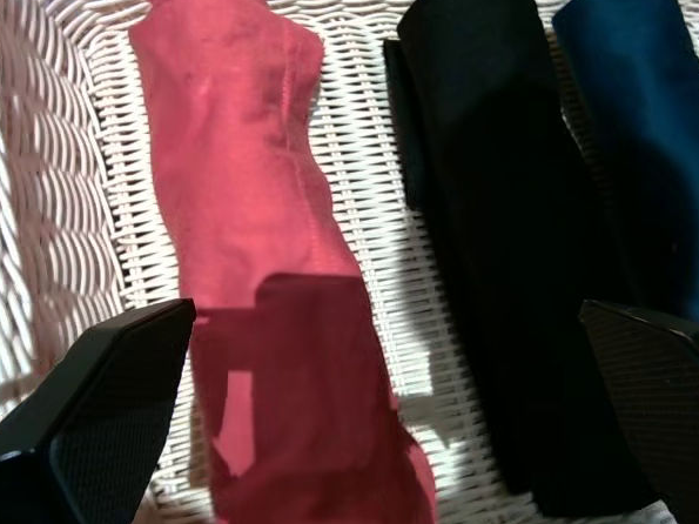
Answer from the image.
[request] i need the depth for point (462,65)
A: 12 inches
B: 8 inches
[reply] B
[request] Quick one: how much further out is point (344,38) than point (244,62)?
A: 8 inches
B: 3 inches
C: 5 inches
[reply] B
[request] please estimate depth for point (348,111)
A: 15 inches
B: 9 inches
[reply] B
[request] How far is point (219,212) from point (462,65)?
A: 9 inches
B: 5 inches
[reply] B
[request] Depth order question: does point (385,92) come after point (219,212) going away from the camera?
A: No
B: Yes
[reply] B
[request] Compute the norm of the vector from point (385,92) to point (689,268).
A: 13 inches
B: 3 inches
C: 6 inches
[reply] C
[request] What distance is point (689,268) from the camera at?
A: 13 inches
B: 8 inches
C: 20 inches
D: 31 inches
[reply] B
